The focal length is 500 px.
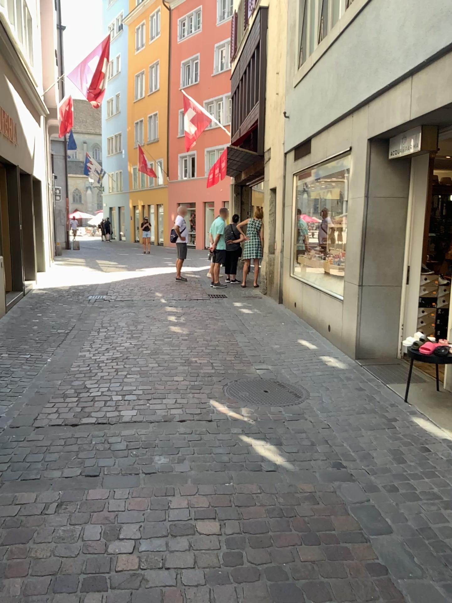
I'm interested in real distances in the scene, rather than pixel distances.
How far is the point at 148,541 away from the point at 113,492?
48cm

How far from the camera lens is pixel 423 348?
402 centimetres

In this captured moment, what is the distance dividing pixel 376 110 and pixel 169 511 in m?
3.89

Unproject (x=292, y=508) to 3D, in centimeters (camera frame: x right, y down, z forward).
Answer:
(32, 104, 251)

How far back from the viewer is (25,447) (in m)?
3.15

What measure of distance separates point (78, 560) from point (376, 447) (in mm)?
1963

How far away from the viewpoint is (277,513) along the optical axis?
246 cm

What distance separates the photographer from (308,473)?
2.89m

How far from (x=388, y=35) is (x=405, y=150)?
96 cm

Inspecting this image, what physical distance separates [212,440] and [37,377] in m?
2.03

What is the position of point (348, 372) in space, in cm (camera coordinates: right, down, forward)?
(117, 70, 488)

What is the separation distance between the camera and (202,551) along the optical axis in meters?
2.15

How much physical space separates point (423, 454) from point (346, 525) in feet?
3.28

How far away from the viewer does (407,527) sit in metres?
2.40

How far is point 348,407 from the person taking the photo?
12.9ft

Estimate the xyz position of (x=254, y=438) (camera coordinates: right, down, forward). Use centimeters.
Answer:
(18, 92, 335)

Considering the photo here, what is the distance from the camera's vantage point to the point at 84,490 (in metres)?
2.63

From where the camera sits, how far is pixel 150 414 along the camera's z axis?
3.70m
